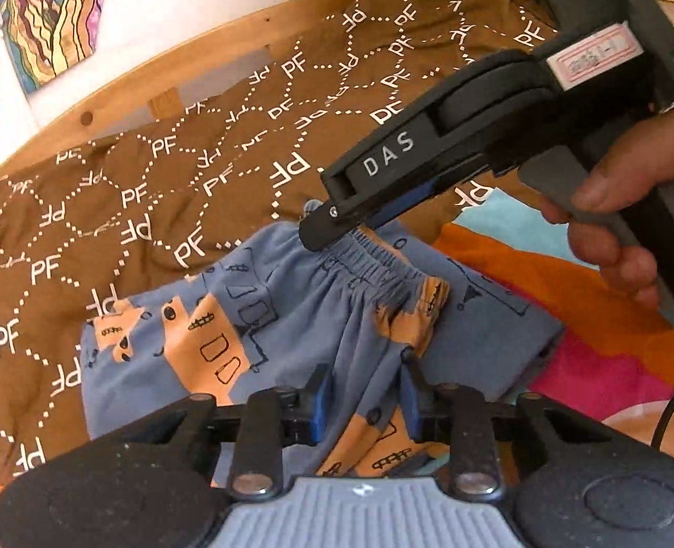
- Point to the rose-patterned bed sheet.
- I don't see the rose-patterned bed sheet anywhere in the frame.
- Depth check: is the wooden bed rail at (155, 72) in front of the point at (418, 485) from the camera's point of view? Reply YES or NO.
- NO
- Now find how far the bright patchwork sheet at (592, 284) is from the point at (360, 6).
- ~44cm
- At which pixel can you see a brown blanket, and how far away, in centimetres?
- (155, 181), 39cm
